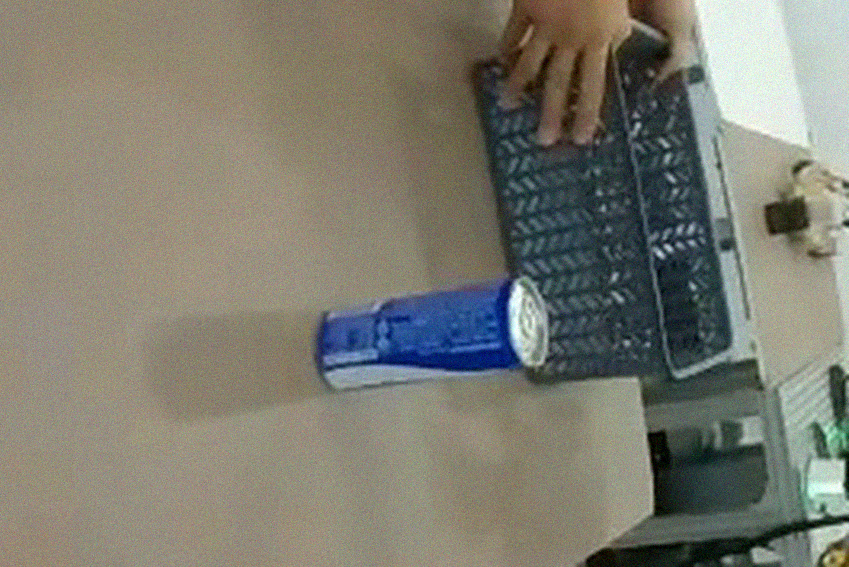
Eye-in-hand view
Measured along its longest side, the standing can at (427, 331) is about 145 mm.
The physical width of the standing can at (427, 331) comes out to 48 mm.
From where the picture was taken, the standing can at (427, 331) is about 658 mm away.
